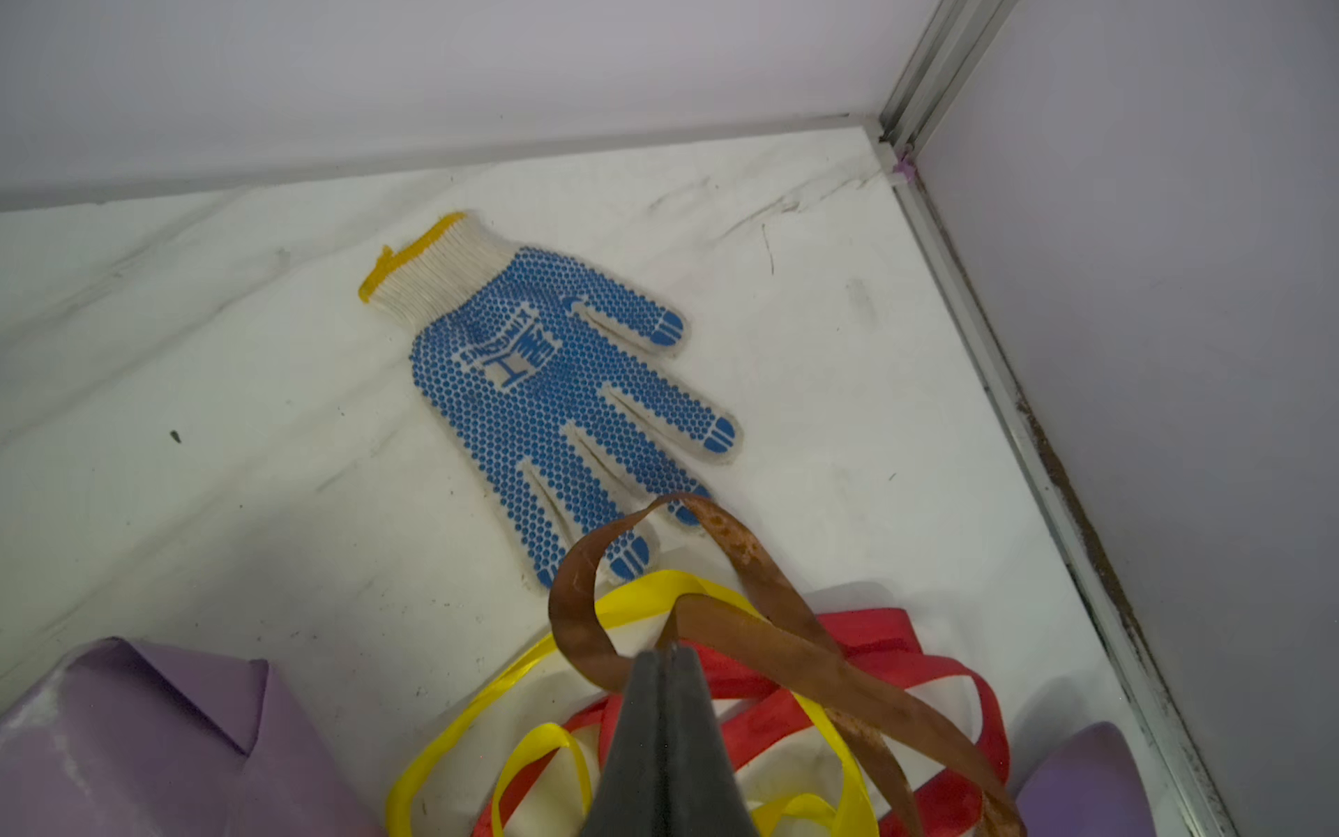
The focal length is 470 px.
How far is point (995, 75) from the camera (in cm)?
31.9
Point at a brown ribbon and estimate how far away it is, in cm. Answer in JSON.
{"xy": [788, 649], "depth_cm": 20.7}
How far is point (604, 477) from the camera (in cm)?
24.1
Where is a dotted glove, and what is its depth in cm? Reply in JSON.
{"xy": [537, 341], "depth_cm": 26.2}
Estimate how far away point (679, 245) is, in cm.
30.2
